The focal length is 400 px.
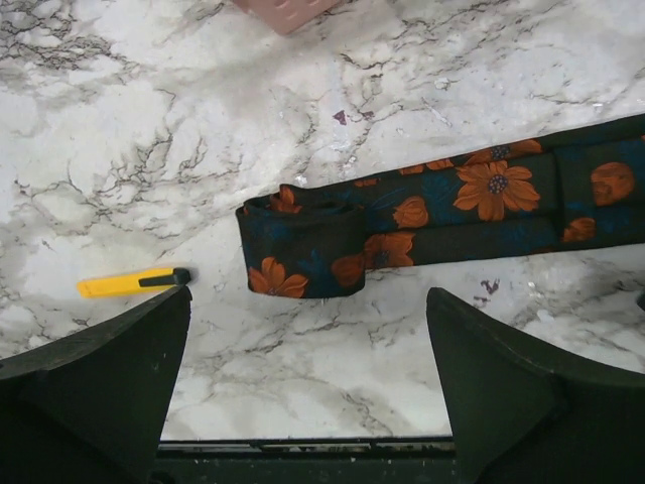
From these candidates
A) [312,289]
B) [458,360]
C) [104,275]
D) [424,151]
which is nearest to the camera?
[458,360]

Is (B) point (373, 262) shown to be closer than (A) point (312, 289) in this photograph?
No

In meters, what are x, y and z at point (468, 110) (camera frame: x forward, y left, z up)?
(0.225, -0.081, 0.078)

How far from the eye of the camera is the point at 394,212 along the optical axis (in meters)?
0.229

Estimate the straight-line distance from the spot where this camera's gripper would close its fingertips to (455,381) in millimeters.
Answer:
59

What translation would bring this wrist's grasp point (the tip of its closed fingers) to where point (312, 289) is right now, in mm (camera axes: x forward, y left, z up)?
(63, 0, -4)

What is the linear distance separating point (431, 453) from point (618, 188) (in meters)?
0.191

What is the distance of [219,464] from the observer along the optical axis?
29.6cm

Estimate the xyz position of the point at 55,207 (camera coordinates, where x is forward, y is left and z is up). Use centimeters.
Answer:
(30.5, 21.0, 3.1)

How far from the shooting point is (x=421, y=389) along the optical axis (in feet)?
0.822

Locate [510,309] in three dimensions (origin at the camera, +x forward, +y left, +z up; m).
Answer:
(0.232, -0.109, -0.037)

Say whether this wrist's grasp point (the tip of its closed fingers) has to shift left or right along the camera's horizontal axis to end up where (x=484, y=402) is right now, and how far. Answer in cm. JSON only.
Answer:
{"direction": "right", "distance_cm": 4.6}

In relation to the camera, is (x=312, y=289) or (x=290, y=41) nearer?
(x=312, y=289)

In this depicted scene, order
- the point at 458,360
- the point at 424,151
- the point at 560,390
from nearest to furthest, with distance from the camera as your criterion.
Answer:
the point at 560,390, the point at 458,360, the point at 424,151

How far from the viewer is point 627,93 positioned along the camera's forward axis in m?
0.205

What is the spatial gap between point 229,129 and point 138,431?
20.1 centimetres

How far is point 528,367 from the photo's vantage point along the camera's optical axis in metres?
0.076

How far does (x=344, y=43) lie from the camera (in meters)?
0.237

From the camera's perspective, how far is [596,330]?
22.1 centimetres

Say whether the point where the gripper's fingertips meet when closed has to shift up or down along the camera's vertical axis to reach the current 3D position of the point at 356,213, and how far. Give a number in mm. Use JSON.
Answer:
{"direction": "up", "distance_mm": 36}

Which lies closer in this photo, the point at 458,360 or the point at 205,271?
the point at 458,360

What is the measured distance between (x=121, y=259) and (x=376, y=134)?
0.681 ft

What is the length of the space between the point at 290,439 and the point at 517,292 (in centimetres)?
18.2

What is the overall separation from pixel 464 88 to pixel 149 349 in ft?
0.683

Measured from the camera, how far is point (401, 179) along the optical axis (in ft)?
0.745

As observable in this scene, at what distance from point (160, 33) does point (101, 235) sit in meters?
0.151

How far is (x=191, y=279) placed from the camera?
11.10 inches
